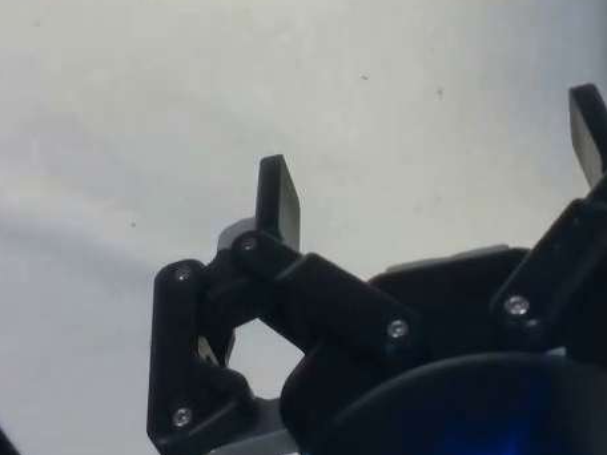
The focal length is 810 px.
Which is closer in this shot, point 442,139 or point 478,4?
point 478,4

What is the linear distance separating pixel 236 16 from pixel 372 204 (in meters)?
0.176

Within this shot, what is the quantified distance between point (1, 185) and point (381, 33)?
0.935 ft

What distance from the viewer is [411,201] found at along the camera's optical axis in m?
0.621

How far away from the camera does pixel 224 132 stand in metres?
0.574

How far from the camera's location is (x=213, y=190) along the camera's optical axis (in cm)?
59.9

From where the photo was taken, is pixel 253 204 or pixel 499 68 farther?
pixel 253 204

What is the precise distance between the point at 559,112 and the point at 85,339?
1.345ft

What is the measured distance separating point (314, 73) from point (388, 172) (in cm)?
9.7

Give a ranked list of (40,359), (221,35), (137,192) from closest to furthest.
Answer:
(221,35) → (137,192) → (40,359)

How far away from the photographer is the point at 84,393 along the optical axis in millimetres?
694

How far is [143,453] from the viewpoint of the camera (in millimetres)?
741

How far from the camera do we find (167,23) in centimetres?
52.8

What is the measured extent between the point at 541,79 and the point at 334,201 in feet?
0.563

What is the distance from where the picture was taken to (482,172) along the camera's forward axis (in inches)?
24.11

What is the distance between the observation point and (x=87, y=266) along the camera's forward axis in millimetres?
624

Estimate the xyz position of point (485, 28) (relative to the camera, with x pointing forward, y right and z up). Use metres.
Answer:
(0.550, 0.122, 0.134)

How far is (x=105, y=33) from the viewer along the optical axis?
20.80 inches

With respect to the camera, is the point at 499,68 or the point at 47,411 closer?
the point at 499,68

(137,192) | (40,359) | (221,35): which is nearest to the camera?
(221,35)

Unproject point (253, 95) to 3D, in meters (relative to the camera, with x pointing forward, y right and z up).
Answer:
(0.561, -0.034, 0.091)

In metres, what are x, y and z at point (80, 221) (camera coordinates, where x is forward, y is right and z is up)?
(0.602, -0.164, 0.004)

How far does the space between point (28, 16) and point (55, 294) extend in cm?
21.9
